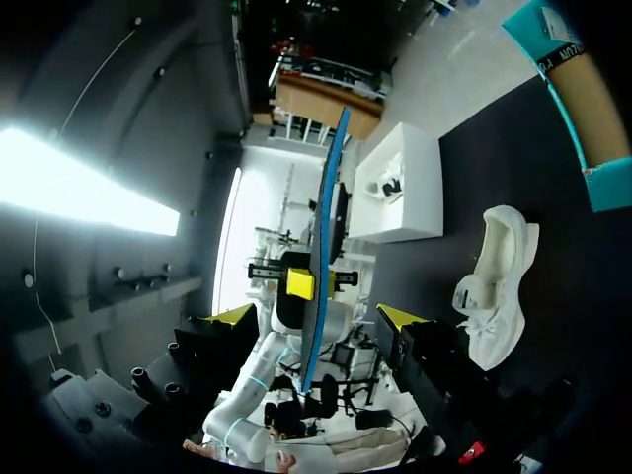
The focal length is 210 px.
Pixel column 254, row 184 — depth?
495.0 cm.
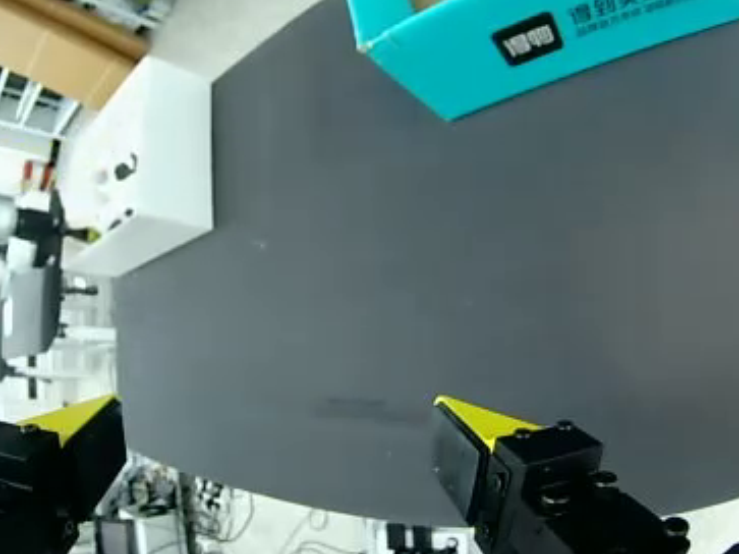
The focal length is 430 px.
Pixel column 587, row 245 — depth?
34.8 cm.
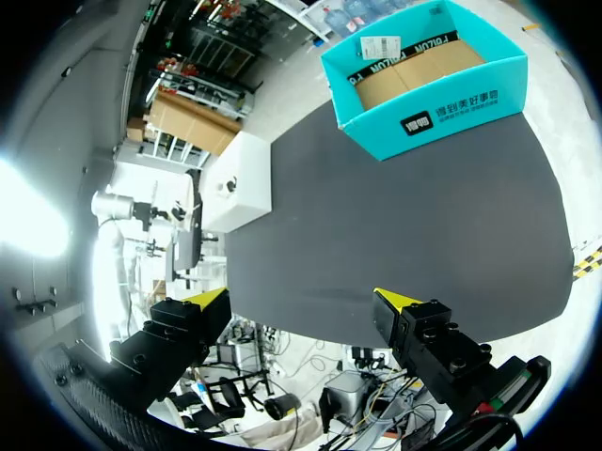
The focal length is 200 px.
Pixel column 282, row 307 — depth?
58.2 cm.
